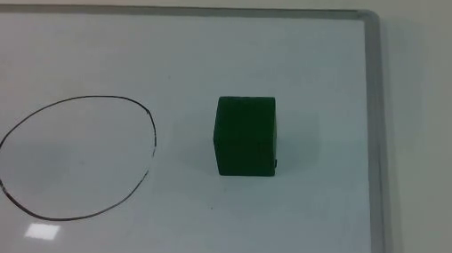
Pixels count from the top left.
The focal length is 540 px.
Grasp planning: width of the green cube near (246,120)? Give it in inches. Close to 2.0 in.
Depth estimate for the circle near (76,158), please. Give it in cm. 49.0 cm.
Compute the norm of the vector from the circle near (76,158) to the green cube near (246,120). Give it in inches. roughly 6.6 in
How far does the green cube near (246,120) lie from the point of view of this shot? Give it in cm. I'd estimate 43.9 cm.
